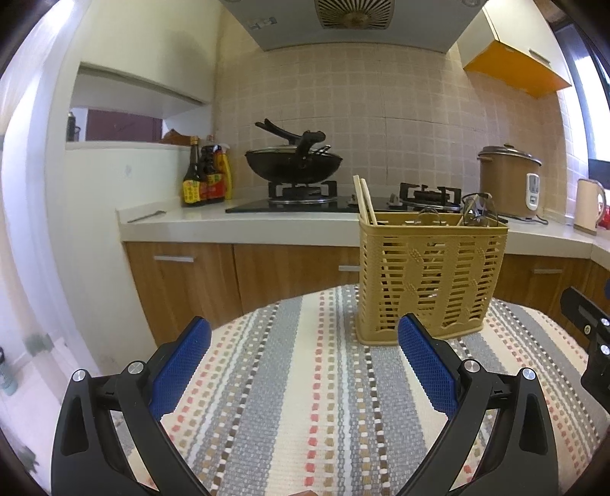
Query: Farther one, pixel 200,204 or pixel 295,198?
Result: Pixel 200,204.
Query: Judge whether pixel 424,357 lies more than 38 mm away from the camera.
Result: Yes.
Query: 60 mm: is pixel 298,446 farther than that from the camera?
Result: Yes.
Query: How far off is pixel 282,85 from whoever took this picture?
Result: Approximately 860 mm.
Query: Can you tell how far pixel 363,318 is from the camera?
Result: Approximately 254 mm.
Query: What is the direct line distance between pixel 192,227 and pixel 282,85?
Result: Approximately 806 mm.
